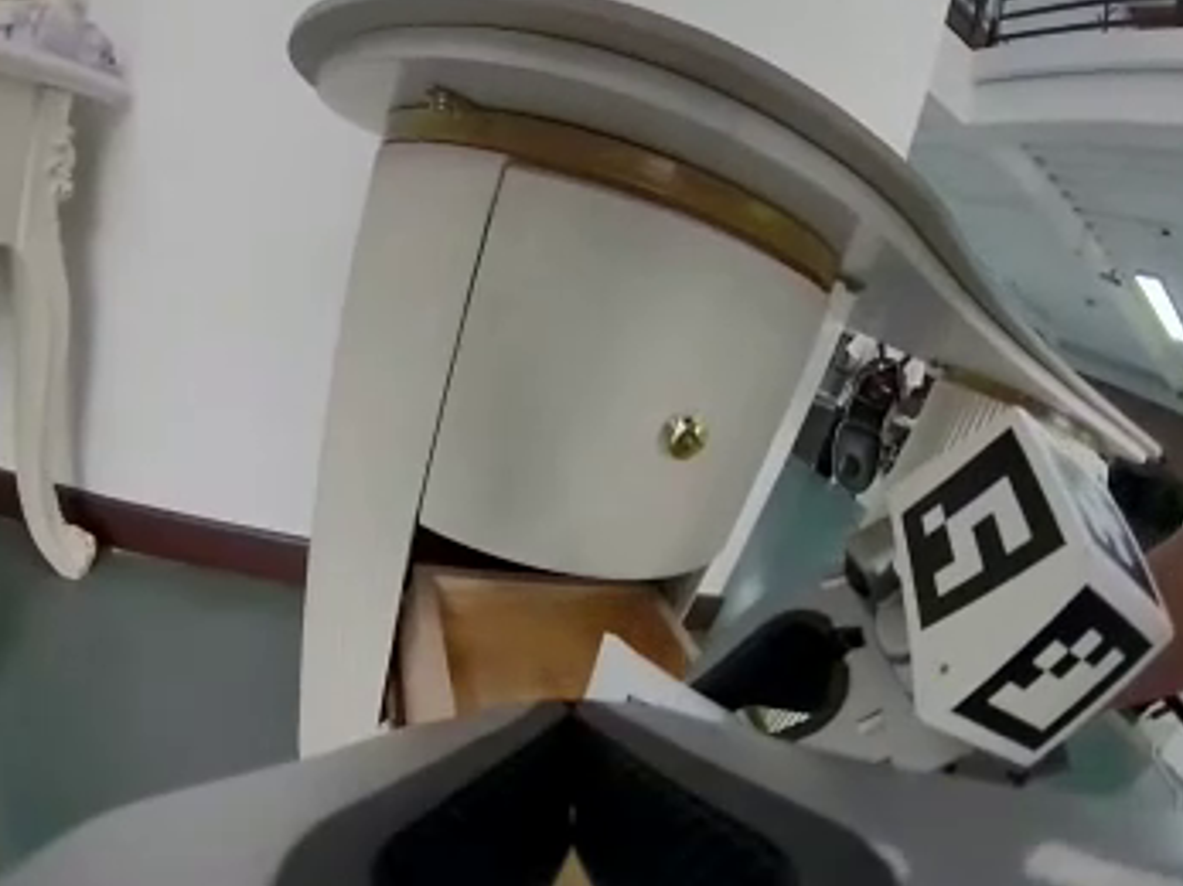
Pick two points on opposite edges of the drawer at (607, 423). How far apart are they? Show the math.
True size ≈ 21.7 cm
Edges: (563, 570), (673, 211)
Size in pixels = √((673 − 563)² + (570 − 211)²) = 375 px
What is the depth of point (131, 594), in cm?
68.8
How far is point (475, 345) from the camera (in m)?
0.279
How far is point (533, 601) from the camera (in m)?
0.428
